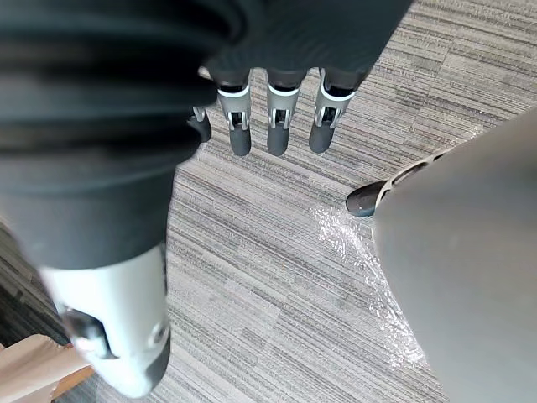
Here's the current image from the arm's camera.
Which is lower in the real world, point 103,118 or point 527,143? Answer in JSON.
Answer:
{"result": "point 527,143"}
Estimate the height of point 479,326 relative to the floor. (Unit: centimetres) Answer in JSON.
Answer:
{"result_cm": 49.5}
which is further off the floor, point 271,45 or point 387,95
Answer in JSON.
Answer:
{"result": "point 271,45"}
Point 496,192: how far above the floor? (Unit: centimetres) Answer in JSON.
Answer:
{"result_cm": 48.7}
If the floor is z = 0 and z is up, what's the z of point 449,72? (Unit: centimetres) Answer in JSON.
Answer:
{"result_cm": 0.0}
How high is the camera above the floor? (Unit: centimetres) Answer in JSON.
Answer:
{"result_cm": 61.0}
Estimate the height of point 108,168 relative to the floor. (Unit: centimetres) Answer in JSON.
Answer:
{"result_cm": 57.5}
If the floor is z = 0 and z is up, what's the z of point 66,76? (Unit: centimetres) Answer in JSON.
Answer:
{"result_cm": 58.3}
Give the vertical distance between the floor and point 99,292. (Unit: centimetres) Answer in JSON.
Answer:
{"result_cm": 56.7}
